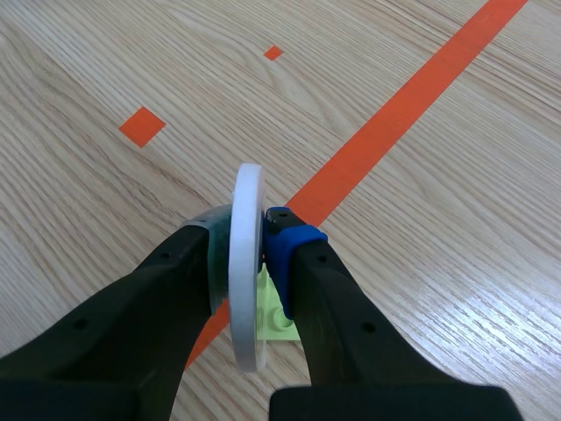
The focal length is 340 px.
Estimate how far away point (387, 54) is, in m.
0.210
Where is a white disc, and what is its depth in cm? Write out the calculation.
Position in the image: (246, 228)
Endpoints: (245, 164), (247, 371)
Size in the image = sqrt((247 - 245)**2 + (371 - 164)**2) = 207 px
Actual size ~ 6.1 cm
Depth = focal length * actual size / size in the image = 340 * 6.1 / 207 = 10.0 cm
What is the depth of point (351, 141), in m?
0.188
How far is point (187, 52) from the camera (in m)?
0.212
